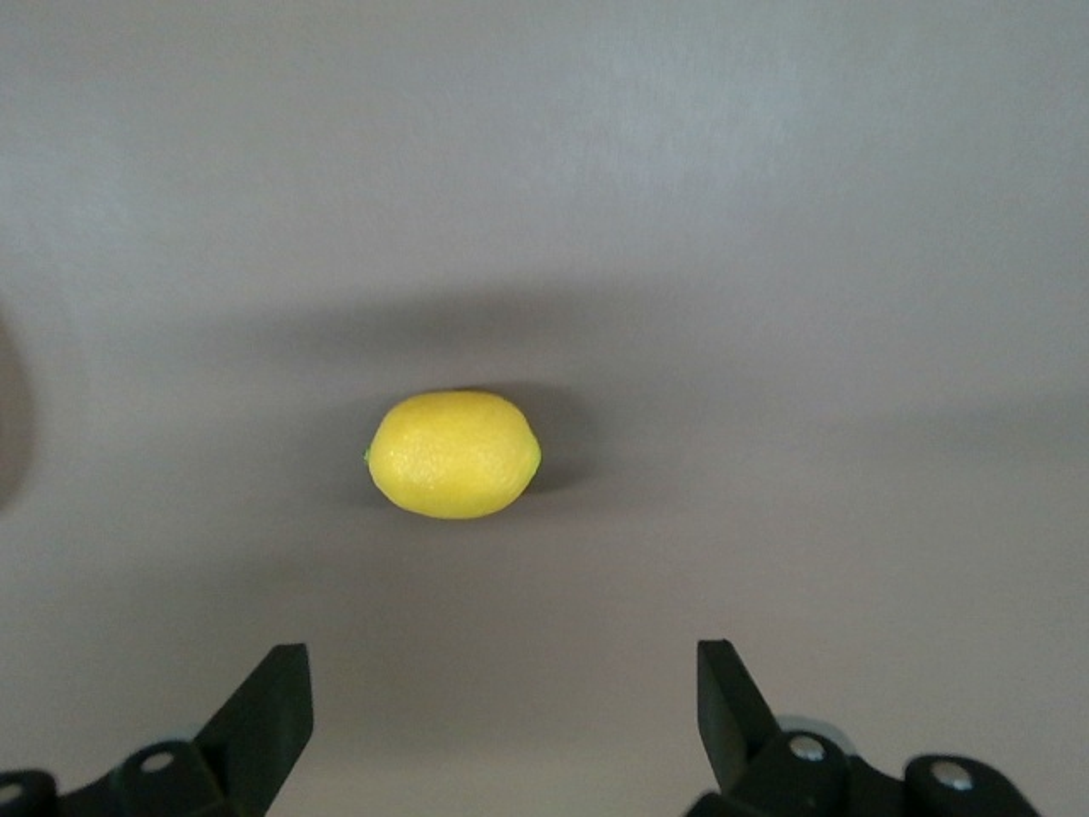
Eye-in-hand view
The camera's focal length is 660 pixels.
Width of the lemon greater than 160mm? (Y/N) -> N.
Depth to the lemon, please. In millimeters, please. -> It's about 311mm away.
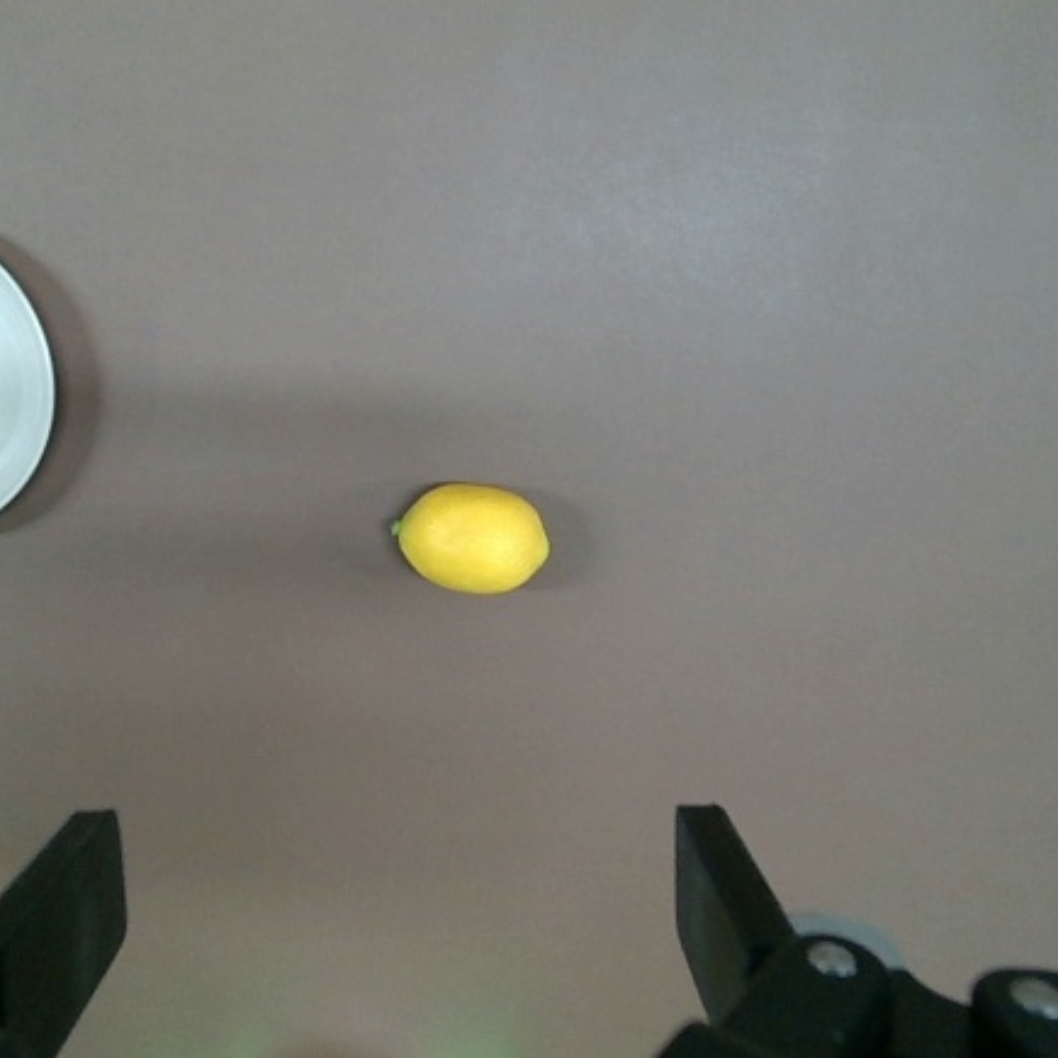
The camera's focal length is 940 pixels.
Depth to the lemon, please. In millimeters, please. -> It's about 531mm away.
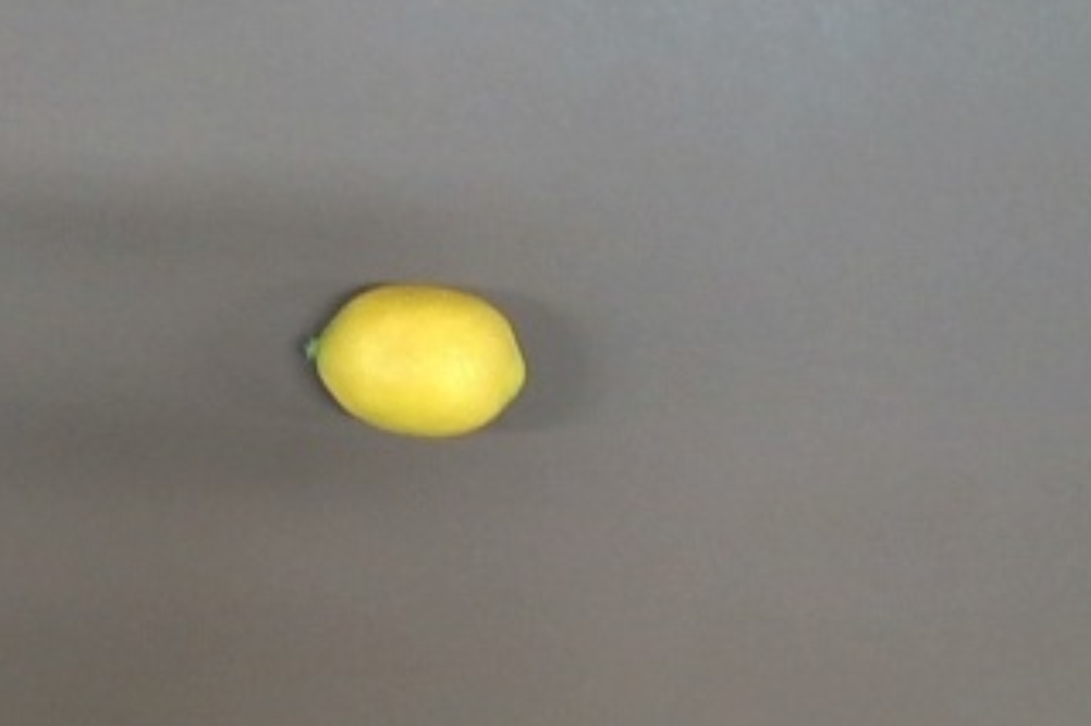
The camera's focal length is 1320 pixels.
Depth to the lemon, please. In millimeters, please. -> It's about 535mm away.
